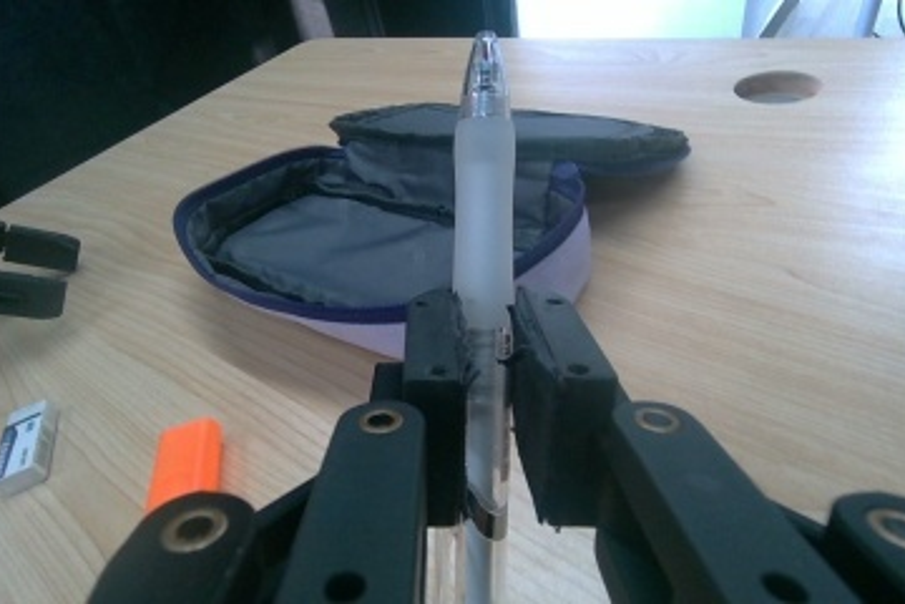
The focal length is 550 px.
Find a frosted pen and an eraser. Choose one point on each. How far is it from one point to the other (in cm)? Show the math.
Frosted pen: pixel (481, 283), depth ≈ 9.5 cm
Eraser: pixel (26, 444), depth ≈ 24.1 cm
Offset across the image ≈ 20.2 cm
Depth offset = 24.1 - 9.5 = 14.6 cm
Total distance = √(offset across the image² + depth offset²) = √(20.2² + 14.6²) = 24.9 cm
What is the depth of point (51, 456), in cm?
24.6
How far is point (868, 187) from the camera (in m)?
0.263
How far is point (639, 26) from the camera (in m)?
1.691
